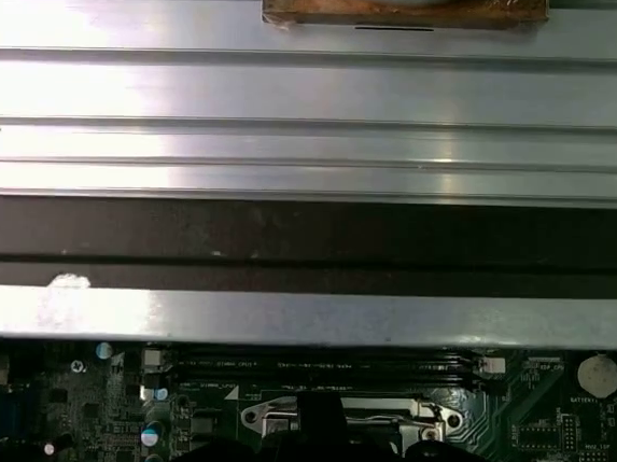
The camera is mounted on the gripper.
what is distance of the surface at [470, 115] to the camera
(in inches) 9.6 in
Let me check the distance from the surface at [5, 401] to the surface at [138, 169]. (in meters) 0.129 m
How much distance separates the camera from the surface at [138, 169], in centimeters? 23.6 cm
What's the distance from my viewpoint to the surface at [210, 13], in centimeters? 24.2 cm
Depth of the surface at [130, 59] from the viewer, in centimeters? 23.9 cm
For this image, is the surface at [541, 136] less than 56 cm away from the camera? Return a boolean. true
